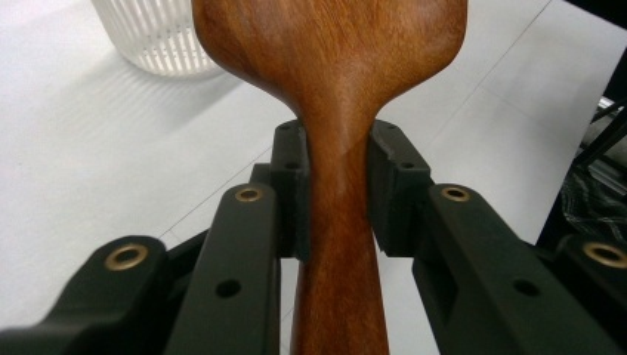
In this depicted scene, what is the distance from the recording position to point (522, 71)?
1.156 feet

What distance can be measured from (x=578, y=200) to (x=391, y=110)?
0.737 ft

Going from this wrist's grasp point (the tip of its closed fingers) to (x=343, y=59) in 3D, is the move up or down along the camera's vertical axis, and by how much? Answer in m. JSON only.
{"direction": "up", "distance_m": 0.028}

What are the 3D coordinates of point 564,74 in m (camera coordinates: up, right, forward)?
(0.117, 0.284, 0.361)

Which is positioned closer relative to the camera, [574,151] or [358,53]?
[358,53]

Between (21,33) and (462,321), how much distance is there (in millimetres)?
382

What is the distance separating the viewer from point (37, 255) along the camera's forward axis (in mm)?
191

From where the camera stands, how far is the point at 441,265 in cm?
7.5

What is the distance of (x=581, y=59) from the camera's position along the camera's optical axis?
0.38 m

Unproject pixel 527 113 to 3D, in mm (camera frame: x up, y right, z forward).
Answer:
(65, 214, 319)

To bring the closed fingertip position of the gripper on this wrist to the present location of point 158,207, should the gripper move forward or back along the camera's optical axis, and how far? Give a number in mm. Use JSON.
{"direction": "forward", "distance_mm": 109}

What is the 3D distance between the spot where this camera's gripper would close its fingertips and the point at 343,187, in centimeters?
1.5

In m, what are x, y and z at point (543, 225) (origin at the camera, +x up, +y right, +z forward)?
(-0.038, 0.185, 0.256)

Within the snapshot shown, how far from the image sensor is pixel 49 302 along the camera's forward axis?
180 mm

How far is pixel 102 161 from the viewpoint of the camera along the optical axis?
0.744 ft

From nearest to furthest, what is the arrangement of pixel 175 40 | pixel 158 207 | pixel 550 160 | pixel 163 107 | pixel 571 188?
pixel 158 207
pixel 175 40
pixel 163 107
pixel 550 160
pixel 571 188

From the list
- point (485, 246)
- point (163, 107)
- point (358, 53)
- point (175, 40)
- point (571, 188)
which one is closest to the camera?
point (485, 246)

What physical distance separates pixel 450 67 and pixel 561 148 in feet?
0.43

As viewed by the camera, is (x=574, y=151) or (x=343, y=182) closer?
(x=343, y=182)

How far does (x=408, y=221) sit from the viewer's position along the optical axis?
8.4 centimetres

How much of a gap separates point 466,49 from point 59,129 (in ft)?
1.28

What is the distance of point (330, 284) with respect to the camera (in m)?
0.09

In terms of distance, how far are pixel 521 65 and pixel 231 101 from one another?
320 mm

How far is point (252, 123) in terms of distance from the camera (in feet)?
0.86

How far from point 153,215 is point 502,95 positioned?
339 mm

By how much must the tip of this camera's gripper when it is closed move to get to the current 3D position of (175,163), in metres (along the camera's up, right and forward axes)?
(0.006, -0.106, 0.127)
